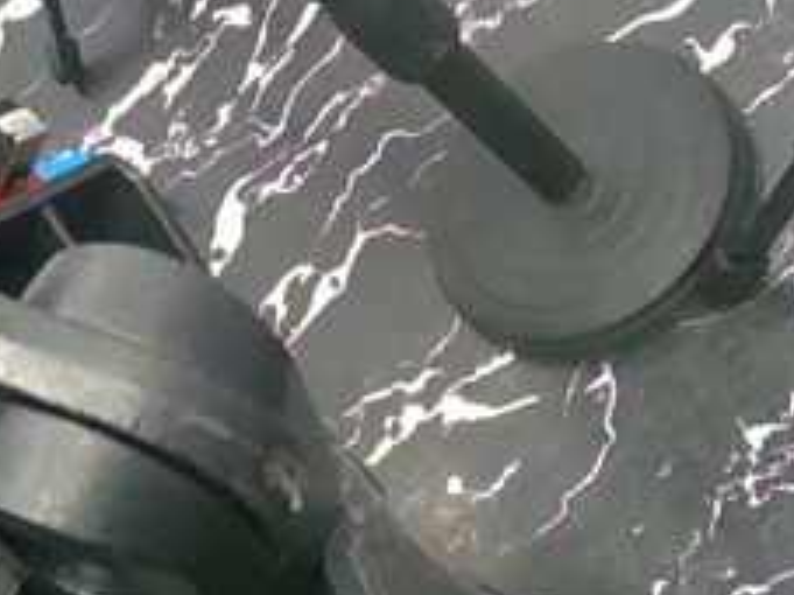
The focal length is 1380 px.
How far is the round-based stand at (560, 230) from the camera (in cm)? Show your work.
True size ≈ 10.8 cm
Opposite edges: (474, 328), (701, 71)
Apparent size = √((701 − 474)² + (328 − 71)²) = 343 px
Depth = focal length × true size / apparent size = 1380 × 10.8 / 343 = 43.5 cm
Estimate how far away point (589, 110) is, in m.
0.451
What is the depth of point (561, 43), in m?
0.488
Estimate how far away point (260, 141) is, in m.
0.564
